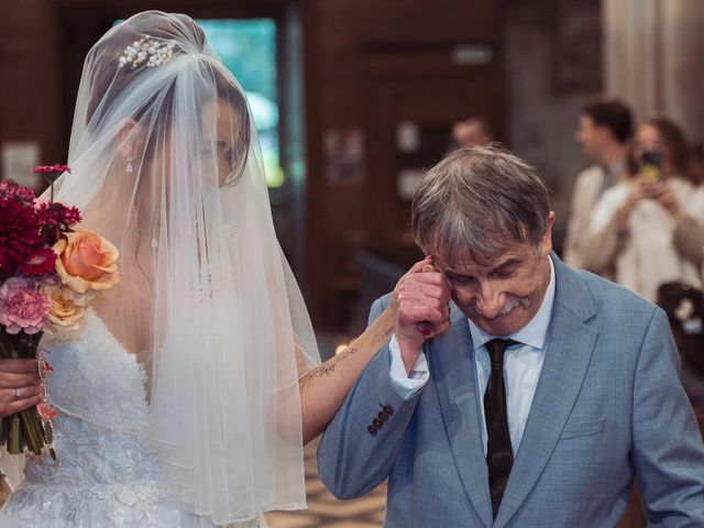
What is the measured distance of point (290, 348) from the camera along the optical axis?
278cm

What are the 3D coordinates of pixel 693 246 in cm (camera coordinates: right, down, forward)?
(161, -8, 564)

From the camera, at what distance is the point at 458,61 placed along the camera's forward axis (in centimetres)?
1196

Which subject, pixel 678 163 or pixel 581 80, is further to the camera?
pixel 581 80

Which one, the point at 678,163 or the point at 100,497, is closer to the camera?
the point at 100,497

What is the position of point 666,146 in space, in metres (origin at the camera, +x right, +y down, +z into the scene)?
(1.69, -0.63, 6.43)

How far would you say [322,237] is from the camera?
459 inches

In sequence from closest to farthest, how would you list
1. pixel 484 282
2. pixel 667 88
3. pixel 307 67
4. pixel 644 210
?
pixel 484 282 < pixel 644 210 < pixel 667 88 < pixel 307 67

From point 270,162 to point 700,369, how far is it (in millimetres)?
8055

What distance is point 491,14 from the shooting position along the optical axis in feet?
39.0

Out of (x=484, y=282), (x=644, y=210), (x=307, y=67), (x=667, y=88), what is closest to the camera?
(x=484, y=282)

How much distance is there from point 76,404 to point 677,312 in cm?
283

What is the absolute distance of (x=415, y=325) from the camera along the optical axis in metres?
2.43

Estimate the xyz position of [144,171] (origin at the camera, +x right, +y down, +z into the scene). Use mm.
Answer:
(-469, -210, 2697)

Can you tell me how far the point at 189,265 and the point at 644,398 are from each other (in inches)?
40.3

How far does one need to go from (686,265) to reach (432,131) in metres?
6.32

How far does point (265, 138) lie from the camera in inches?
484

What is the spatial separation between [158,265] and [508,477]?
90 centimetres

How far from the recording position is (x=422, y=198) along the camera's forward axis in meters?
2.34

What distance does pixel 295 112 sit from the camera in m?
12.0

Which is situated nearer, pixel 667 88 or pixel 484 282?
pixel 484 282

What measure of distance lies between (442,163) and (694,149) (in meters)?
5.26

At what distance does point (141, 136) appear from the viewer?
2.70m
